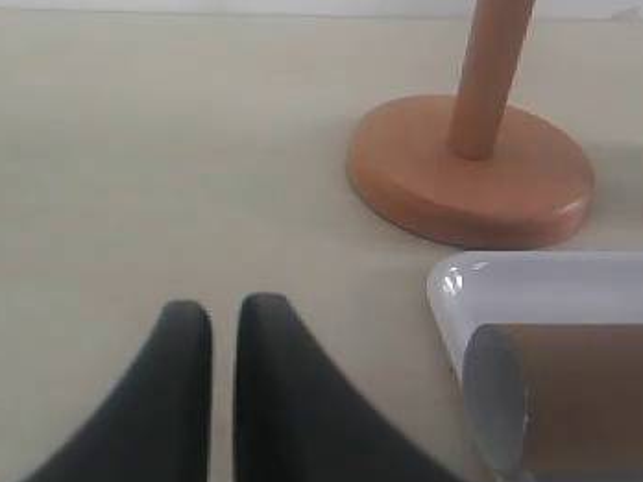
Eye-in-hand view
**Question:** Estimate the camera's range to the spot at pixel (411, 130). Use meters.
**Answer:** 0.510 m

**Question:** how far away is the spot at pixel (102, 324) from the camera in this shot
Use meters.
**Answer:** 0.388 m

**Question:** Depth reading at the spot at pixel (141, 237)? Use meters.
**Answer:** 0.441 m

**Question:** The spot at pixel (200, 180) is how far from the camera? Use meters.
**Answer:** 0.487 m

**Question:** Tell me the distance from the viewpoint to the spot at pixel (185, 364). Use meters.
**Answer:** 0.096 m

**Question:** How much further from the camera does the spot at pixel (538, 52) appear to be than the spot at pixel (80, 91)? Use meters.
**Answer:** 0.109 m

